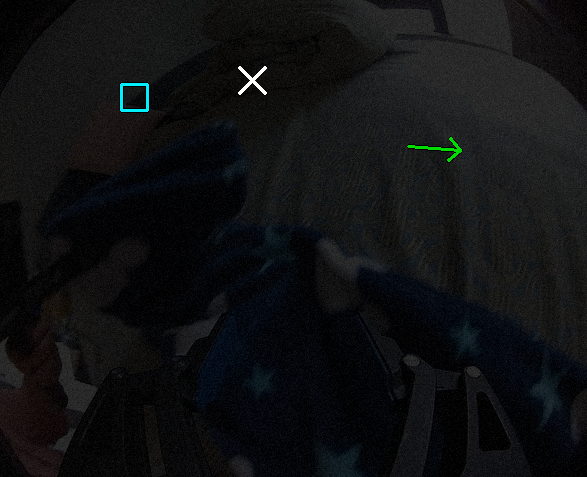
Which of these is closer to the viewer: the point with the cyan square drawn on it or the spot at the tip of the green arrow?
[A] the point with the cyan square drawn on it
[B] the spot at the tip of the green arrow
B
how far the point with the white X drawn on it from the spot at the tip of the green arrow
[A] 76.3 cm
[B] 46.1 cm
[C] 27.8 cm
A
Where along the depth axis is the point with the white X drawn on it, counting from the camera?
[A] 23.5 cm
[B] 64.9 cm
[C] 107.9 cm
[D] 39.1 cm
B
